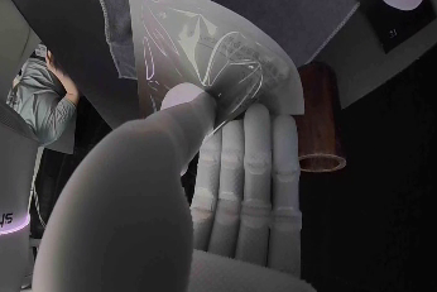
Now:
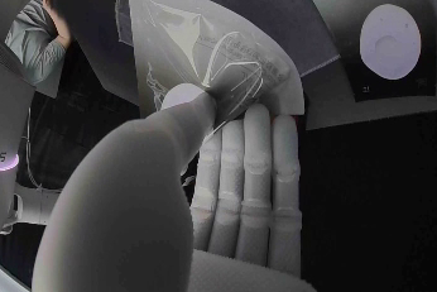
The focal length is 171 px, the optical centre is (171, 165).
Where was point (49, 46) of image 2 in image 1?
[59, 104]
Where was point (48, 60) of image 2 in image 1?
[60, 118]
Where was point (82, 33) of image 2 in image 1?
[83, 80]
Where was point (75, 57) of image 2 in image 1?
[86, 112]
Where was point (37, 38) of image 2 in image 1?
[46, 99]
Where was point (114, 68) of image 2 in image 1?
[122, 110]
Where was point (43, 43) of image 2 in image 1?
[53, 103]
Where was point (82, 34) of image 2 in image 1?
[83, 81]
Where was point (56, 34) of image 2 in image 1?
[64, 93]
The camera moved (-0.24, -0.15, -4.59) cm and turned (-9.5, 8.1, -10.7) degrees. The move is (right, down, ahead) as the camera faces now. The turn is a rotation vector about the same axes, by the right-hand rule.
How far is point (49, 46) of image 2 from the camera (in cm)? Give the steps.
Same point in image 1: (59, 104)
Lens distortion: too large to triangulate
Depth ~ 82.3 cm
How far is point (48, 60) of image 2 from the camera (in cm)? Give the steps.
Same point in image 1: (60, 118)
Lens distortion: too large to triangulate
Depth ~ 83.1 cm
